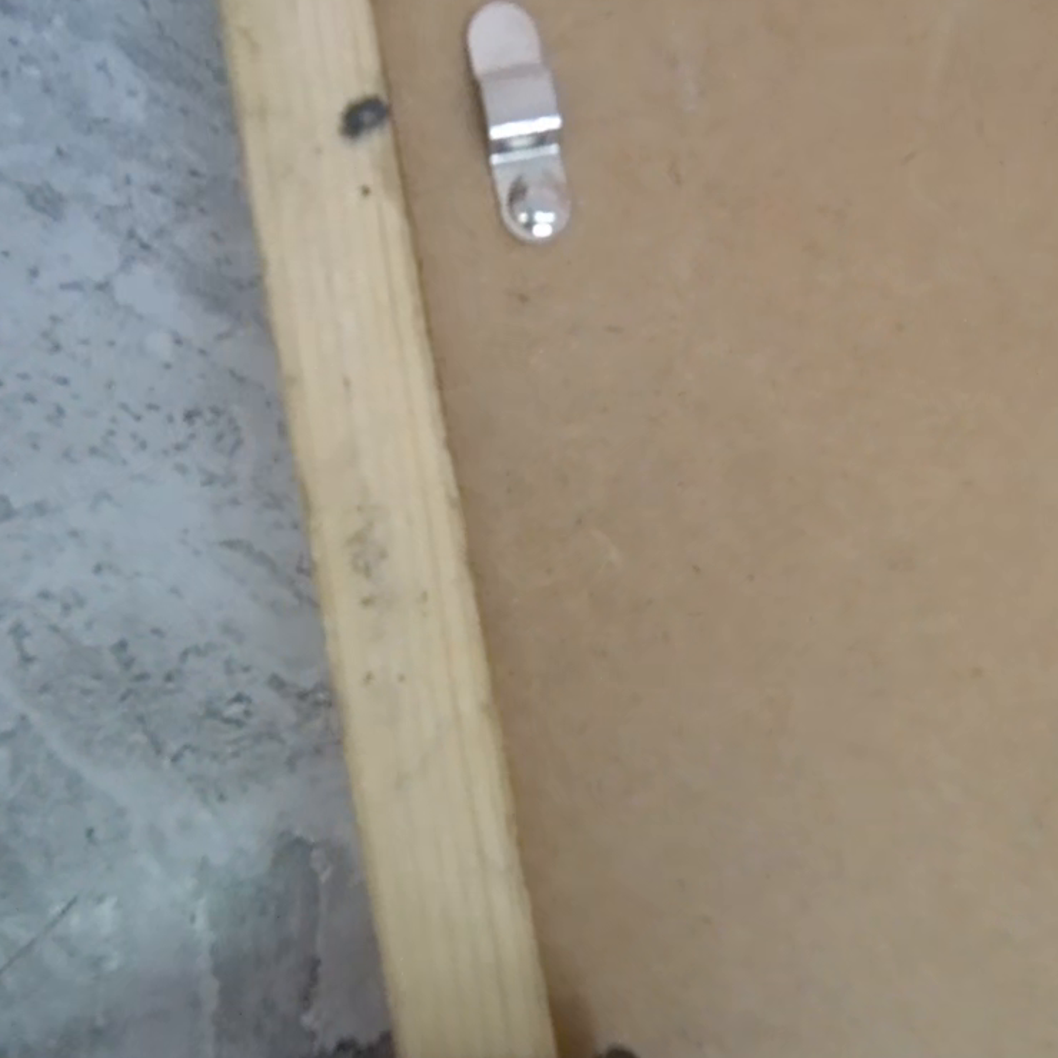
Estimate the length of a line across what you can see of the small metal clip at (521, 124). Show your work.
Real size ≈ 2.5 cm
Edge pixels: (499, 2), (543, 241)
Size in the image = √((543 - 499)² + (241 - 2)²) = 243 px
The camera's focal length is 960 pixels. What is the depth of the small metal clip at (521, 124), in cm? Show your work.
Depth = focal length · real size / size in the image = 960 · 2.5 / 243 = 9.9 cm
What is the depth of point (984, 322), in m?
0.11
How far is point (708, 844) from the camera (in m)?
0.10
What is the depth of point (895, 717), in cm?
10.7
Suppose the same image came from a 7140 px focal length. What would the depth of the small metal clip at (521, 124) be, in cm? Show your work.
Depth = focal length · real size / size in the image = 7140 · 2.5 / 243 = 73.5 cm
